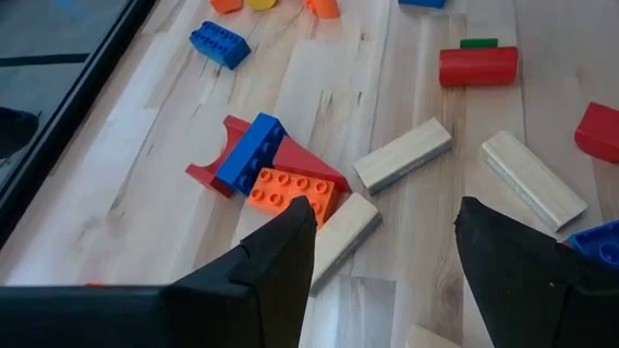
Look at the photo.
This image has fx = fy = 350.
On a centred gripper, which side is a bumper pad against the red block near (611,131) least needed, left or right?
left
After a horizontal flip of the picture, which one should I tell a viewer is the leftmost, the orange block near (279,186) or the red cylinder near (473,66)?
the red cylinder
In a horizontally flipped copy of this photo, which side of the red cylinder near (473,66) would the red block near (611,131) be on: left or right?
left
